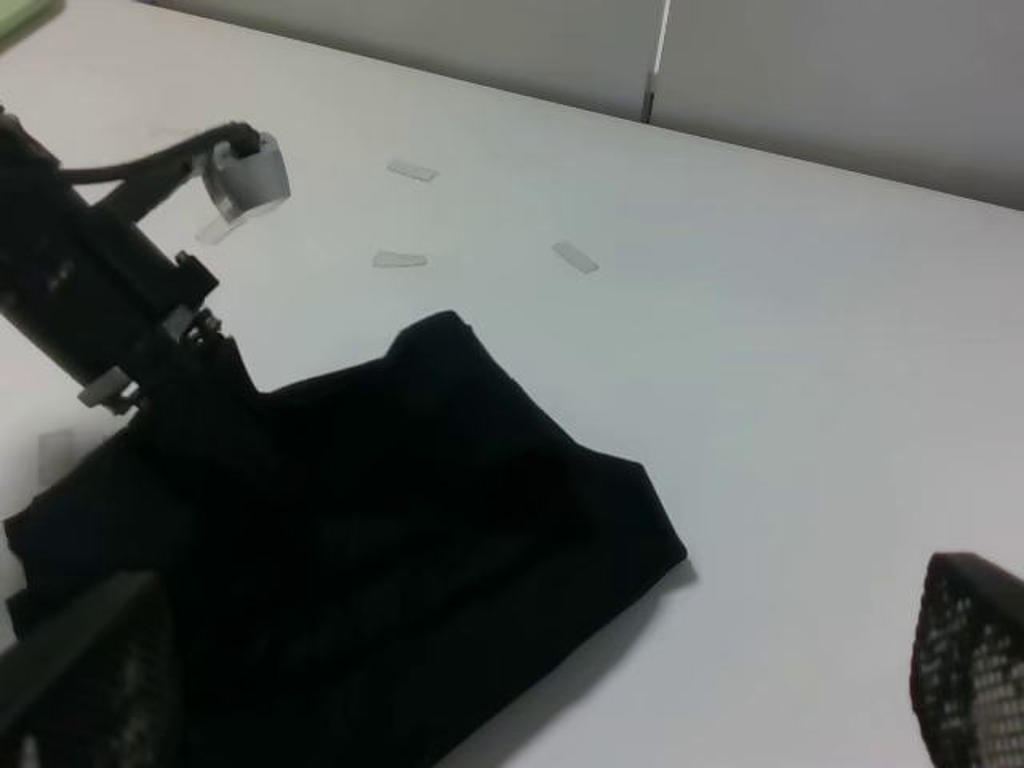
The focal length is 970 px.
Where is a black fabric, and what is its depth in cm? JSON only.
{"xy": [378, 568], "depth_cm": 40.1}
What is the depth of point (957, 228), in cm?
62.4
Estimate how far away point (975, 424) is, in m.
0.508
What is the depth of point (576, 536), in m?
0.410
